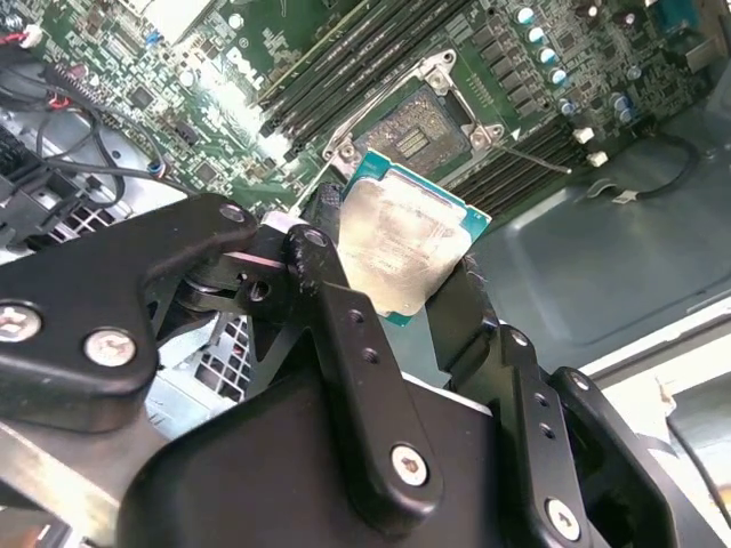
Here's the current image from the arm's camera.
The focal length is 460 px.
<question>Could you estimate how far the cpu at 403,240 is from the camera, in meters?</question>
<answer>about 0.143 m</answer>
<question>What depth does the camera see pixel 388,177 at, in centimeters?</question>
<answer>about 13.4 cm</answer>
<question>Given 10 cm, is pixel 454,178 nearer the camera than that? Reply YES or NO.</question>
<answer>NO</answer>
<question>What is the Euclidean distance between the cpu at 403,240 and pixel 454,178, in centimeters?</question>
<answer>about 18.0 cm</answer>
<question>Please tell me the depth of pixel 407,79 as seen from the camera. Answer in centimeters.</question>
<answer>about 27.2 cm</answer>
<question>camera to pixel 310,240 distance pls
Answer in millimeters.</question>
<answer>about 110 mm</answer>
